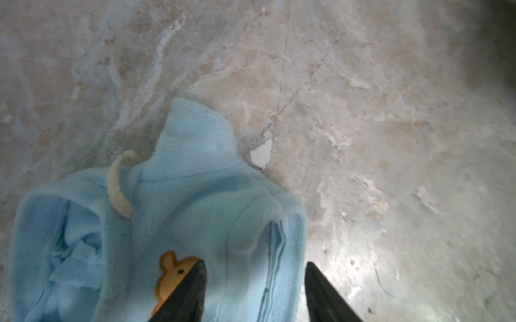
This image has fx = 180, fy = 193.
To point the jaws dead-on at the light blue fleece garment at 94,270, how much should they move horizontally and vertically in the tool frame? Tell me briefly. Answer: It's 0.105 m left and 0.023 m down.
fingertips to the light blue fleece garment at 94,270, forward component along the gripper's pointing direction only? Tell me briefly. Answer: Estimated 0.018 m.
